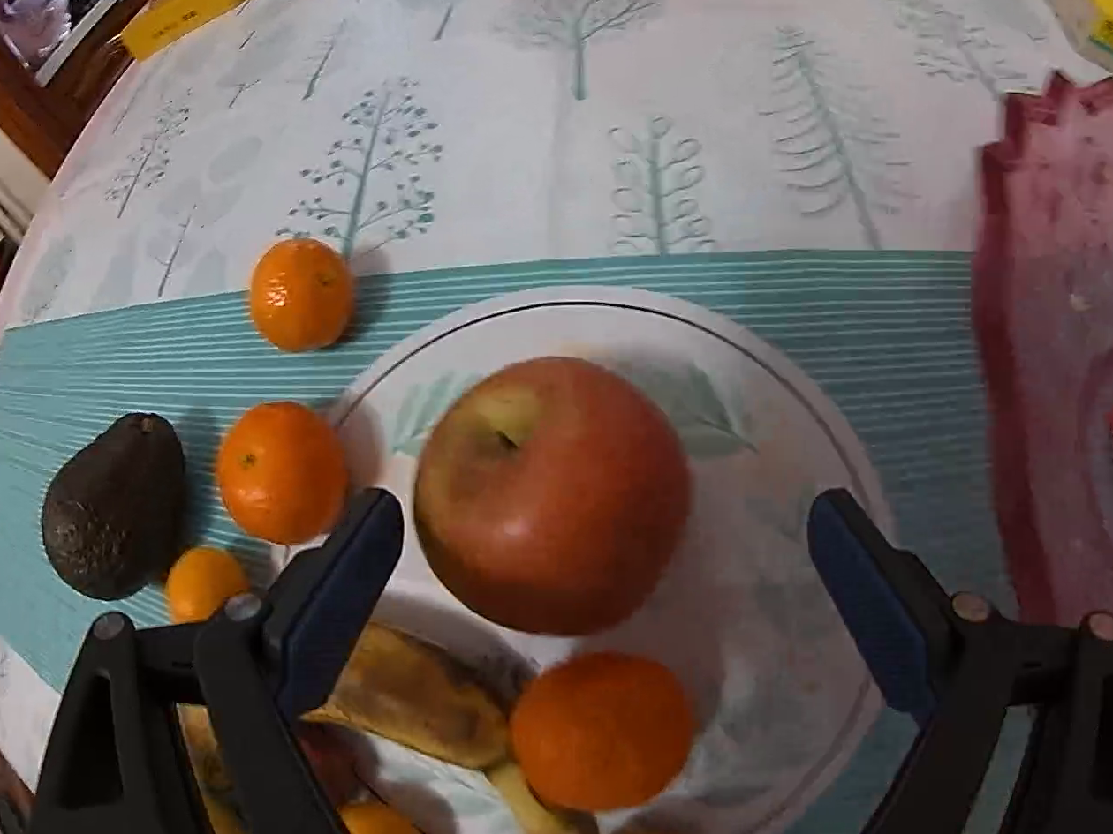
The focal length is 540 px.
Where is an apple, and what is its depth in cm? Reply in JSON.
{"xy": [552, 492], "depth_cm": 10.6}
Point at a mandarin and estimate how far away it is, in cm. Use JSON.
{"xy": [601, 731], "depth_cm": 9.7}
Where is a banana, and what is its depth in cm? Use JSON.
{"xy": [418, 697], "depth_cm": 11.2}
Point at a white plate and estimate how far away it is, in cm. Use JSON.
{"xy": [816, 441], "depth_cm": 15.6}
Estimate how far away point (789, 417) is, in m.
0.16
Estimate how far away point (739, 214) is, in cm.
19.3
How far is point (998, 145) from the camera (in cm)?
11.5
